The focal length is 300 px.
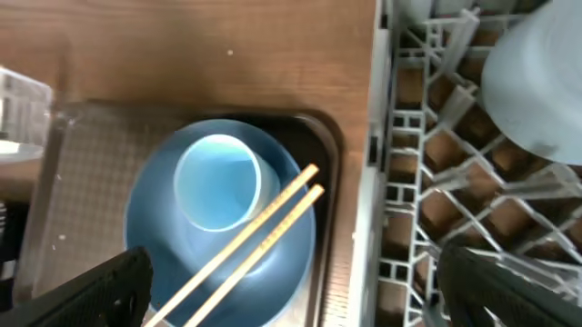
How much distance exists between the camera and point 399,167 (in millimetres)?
274

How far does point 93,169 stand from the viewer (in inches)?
15.47

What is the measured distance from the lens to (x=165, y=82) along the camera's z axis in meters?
0.378

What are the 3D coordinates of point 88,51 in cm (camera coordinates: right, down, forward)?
(-29.5, -16.3, 43.1)

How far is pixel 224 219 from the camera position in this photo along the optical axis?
255 mm

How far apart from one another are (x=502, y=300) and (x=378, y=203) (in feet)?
0.488

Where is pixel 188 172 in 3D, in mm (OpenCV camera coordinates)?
(-84, 9, 250)

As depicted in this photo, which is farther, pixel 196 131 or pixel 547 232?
pixel 196 131

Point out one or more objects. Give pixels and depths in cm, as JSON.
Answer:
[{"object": "pale bowl", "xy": [537, 82], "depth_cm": 17.4}]

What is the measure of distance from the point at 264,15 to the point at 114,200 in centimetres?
29.6

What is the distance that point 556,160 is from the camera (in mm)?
200

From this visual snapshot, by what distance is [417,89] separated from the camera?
0.915ft

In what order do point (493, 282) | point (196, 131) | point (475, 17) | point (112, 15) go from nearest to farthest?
point (493, 282) → point (475, 17) → point (196, 131) → point (112, 15)

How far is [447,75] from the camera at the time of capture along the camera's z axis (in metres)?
0.266

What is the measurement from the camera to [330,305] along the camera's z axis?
279 millimetres

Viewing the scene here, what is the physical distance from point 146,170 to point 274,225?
0.469ft

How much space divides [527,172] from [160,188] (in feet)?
1.137
